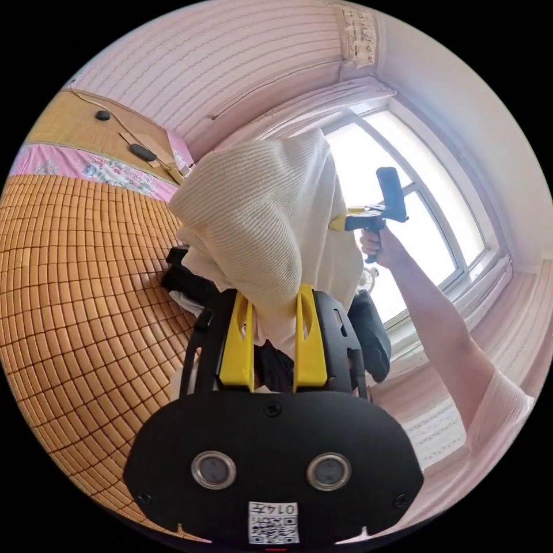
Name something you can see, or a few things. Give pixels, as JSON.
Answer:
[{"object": "bright window", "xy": [425, 213]}, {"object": "folded white long pants", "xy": [261, 230]}]

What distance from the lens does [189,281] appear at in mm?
342

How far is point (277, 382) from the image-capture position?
0.409m

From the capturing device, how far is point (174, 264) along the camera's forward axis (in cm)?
33.0
